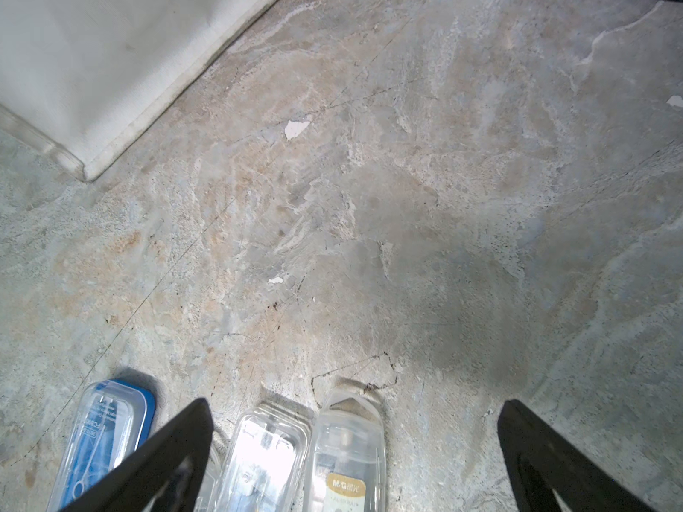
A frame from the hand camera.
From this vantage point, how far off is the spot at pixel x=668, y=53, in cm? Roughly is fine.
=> 17
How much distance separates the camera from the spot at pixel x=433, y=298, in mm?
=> 183
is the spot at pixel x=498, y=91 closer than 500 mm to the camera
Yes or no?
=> Yes
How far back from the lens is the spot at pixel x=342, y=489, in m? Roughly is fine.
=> 0.16
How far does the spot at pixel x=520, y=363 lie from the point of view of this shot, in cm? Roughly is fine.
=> 16
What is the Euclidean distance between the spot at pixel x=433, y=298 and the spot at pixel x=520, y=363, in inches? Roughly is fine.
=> 2
